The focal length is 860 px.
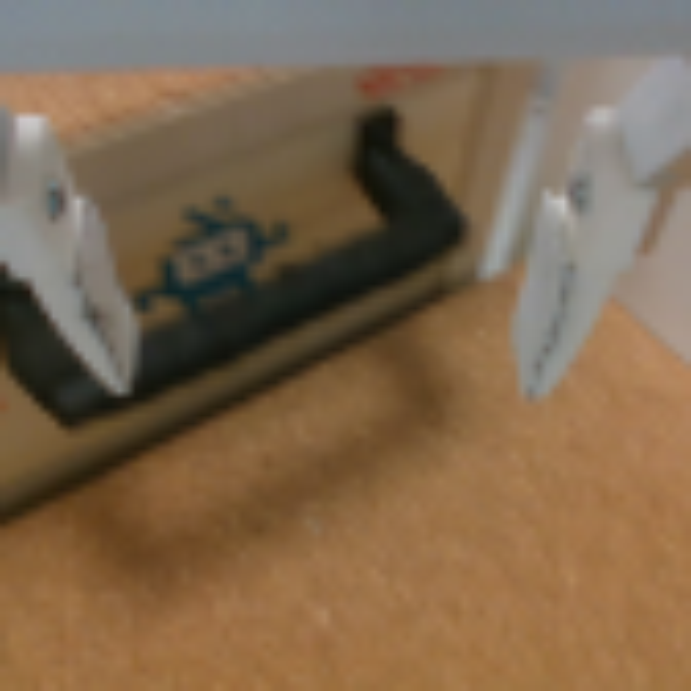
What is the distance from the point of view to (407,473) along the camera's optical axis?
19.49 inches

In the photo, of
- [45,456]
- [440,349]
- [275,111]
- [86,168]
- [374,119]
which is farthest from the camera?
[440,349]

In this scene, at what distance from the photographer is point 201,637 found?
1.411ft

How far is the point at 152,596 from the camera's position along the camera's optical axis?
441mm

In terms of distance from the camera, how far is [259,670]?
0.422 m

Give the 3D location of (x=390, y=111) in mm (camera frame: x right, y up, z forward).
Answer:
(18, 113, 413)

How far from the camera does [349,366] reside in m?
0.535

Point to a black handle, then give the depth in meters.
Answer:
(226, 300), 0.362 meters

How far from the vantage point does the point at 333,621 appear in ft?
1.441

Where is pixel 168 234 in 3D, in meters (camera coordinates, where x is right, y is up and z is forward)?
(-0.083, 0.050, 0.387)

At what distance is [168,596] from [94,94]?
248 millimetres

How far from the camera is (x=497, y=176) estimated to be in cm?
49.7

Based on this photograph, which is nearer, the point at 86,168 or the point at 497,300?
the point at 86,168

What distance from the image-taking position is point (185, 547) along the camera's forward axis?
0.458 metres

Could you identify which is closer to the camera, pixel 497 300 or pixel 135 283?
pixel 135 283

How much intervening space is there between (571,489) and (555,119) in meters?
0.235

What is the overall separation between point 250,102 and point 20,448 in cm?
21.0

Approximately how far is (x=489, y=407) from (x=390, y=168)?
179mm
